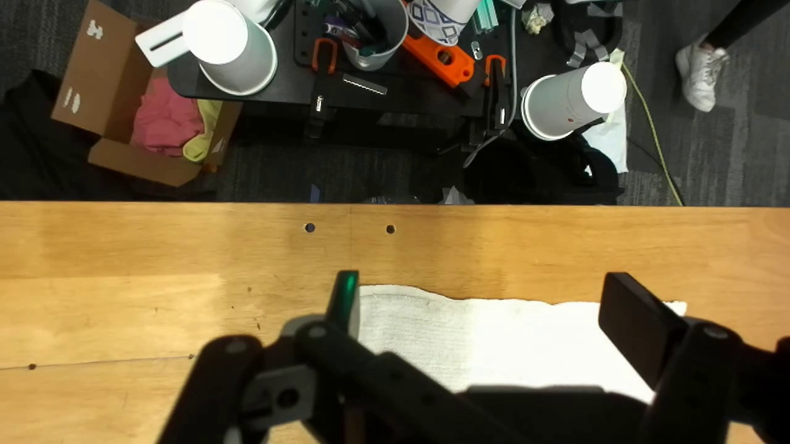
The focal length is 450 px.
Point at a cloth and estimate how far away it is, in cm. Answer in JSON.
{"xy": [168, 121], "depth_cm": 117.8}
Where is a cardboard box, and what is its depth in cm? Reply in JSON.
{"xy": [111, 73], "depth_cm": 99.6}
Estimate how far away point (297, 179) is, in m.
1.337
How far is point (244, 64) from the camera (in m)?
0.476
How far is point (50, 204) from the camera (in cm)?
40.2
